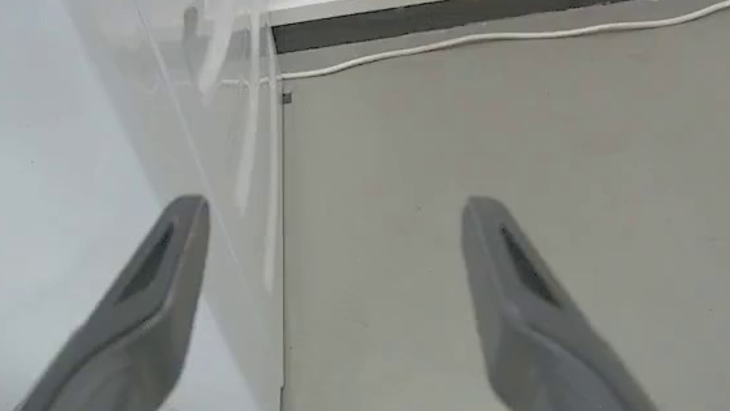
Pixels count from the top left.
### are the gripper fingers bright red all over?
No, they're grey.

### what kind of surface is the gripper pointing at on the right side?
It's a plain, smooth grey surface that looks like a floor.

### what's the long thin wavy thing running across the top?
It looks like a white cord or cable.

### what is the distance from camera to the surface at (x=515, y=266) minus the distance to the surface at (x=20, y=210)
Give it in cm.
Roughly -17.2 cm

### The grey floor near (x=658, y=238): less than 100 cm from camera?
Yes

